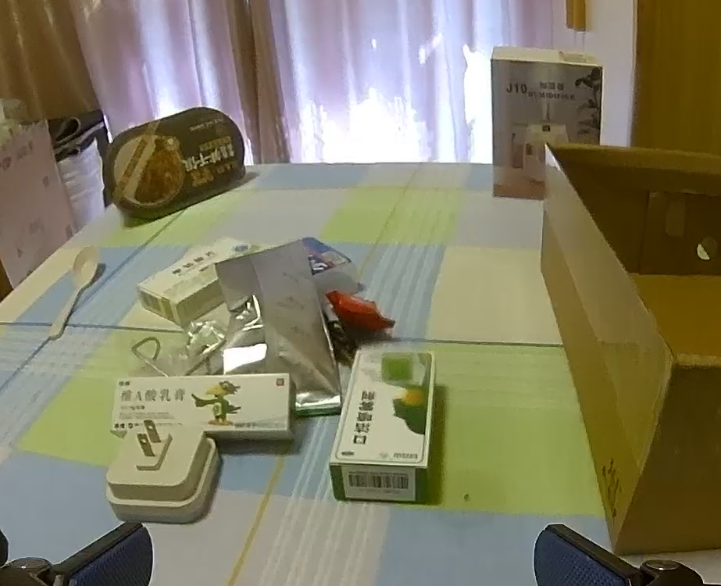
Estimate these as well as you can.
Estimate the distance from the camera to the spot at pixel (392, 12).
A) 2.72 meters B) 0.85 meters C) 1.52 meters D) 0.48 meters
C

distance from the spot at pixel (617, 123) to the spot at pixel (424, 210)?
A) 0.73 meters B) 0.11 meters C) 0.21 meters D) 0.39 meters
D

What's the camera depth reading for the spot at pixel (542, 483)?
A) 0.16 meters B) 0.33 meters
B

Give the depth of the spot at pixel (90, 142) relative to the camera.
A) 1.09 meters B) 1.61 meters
B

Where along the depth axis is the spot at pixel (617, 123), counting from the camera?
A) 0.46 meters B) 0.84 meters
B

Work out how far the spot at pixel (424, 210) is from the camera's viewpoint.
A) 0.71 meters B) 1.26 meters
A

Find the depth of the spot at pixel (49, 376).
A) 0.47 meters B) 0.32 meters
A

